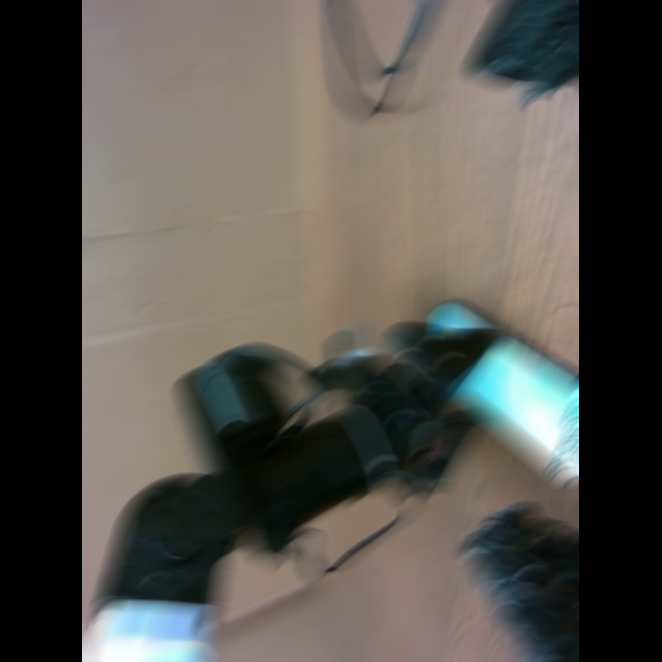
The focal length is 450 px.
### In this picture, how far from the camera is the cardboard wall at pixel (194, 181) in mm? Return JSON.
{"estimate_mm": 551}

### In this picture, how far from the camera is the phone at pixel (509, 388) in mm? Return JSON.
{"estimate_mm": 355}

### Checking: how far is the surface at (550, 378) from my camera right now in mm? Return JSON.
{"estimate_mm": 315}

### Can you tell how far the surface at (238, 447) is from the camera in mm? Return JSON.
{"estimate_mm": 288}

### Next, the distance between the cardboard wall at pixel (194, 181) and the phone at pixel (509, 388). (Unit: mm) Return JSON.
{"estimate_mm": 437}

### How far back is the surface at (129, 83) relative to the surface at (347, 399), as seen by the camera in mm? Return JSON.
{"estimate_mm": 123}

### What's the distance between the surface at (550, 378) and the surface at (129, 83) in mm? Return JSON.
{"estimate_mm": 515}

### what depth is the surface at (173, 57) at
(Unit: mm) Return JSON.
{"estimate_mm": 485}

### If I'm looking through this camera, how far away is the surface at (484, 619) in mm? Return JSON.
{"estimate_mm": 494}

